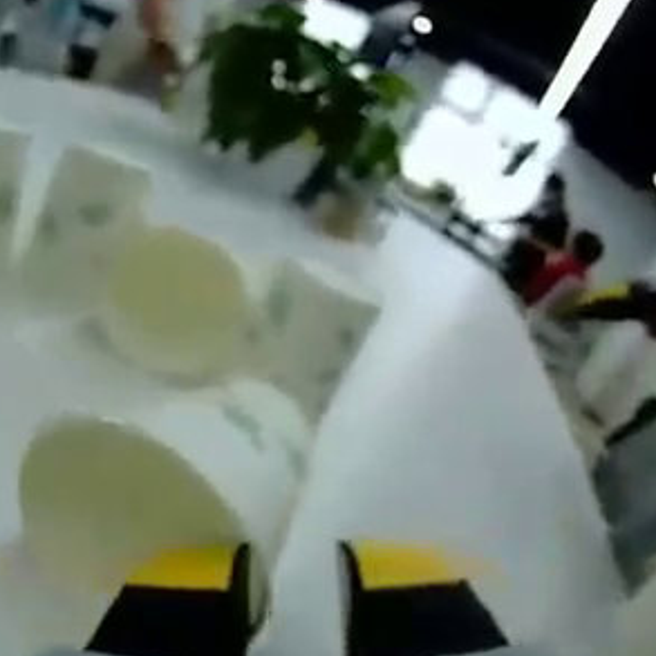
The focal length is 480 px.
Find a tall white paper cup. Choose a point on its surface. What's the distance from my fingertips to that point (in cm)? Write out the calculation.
Where the fingertips would meet: pixel (274, 522), depth: about 12.4 cm
Tall white paper cup: pixel (314, 314), depth: about 20.3 cm
Ahead = object depth - fingertip depth = 20.3 - 12.4 = 7.9 cm
Right of the fingertips: about 1.5 cm
Down from the fingertips: about -6.1 cm
Straight-line distance = sqrt(ahead^2 + right^2 + down^2) = sqrt(7.9^2 + 1.5^2 + (-6.1)^2) = 10.1 cm
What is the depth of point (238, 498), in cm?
9.7
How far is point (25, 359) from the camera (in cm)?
19.3
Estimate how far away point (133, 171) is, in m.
0.216
